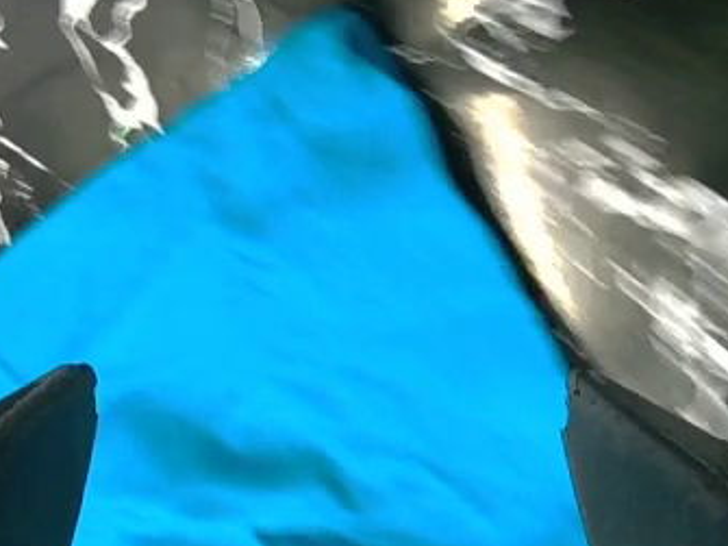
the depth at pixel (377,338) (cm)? Around 21.1 cm.
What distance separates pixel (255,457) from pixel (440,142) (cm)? Around 12.4 cm.
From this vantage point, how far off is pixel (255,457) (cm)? Around 25.6 cm.
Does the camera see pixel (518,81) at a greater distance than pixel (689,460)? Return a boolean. True
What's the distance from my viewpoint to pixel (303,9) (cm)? Around 17.6 cm.
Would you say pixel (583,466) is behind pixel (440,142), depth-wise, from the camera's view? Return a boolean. False
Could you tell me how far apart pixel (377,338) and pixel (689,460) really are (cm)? Around 11.6 cm.
